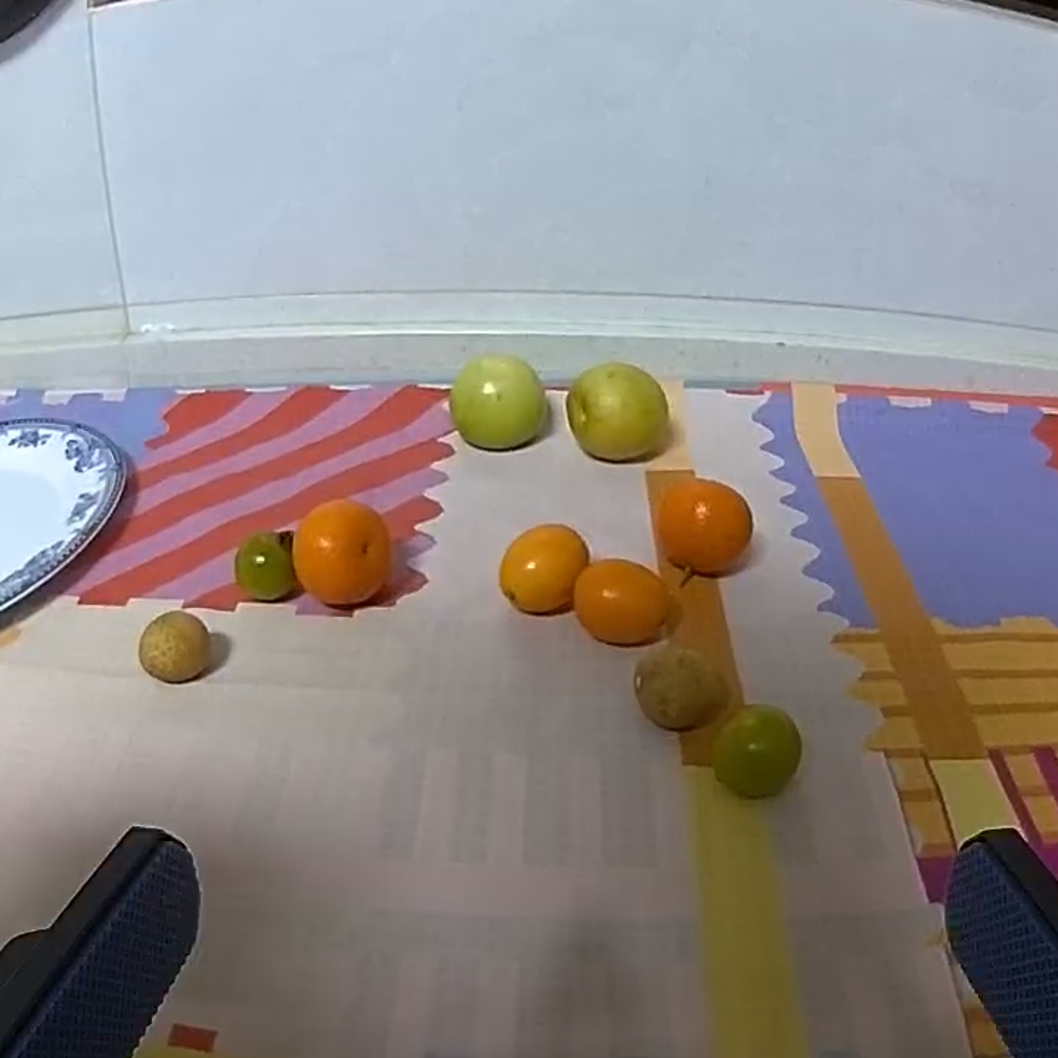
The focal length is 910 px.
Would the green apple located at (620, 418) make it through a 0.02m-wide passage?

No.

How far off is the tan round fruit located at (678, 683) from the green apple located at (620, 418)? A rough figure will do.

17cm.

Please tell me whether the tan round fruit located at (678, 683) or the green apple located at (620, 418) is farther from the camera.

The green apple.

